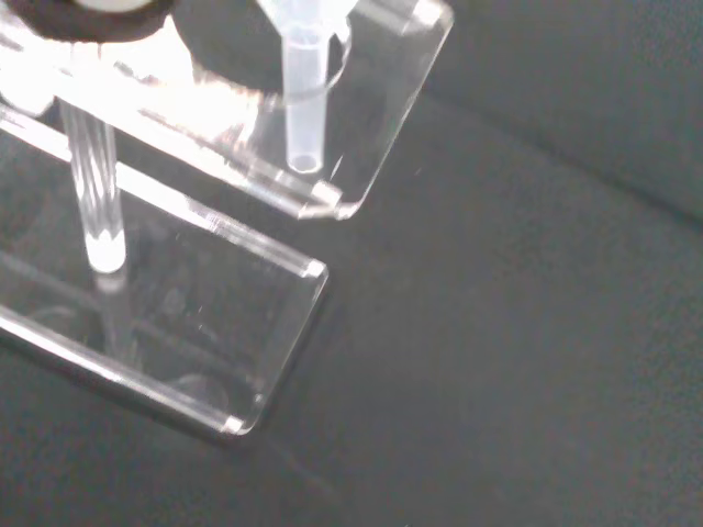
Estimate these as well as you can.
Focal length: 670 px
The point at (x=499, y=281) is how far from the camera (inches)? No need to be exact. Answer in a sentence.
The photo places the point at (x=499, y=281) at a depth of 15 in.
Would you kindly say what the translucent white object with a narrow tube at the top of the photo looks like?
It looks like a plastic funnel, with its narrow stem pointing down.
Under 20 in from the camera, the point at (x=401, y=477)? Answer yes or no.
Yes
Find which of the stand seen at (x=254, y=363) and the spot seen at (x=302, y=99) lies farther from the camera. Answer in a sentence.
In terms of distance to the camera, between the stand seen at (x=254, y=363) and the spot seen at (x=302, y=99) the larger belongs to the stand.
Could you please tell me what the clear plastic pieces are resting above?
A dark grey surface
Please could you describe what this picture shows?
The picture shows two clear, see-through plastic pieces with rounded corners over a dark surface, along with a translucent white funnel-like item and a clear glassy tube.
is the point at (x=408, y=66) nearer to camera compared to the point at (x=278, y=387)
Answer yes or no.
Yes
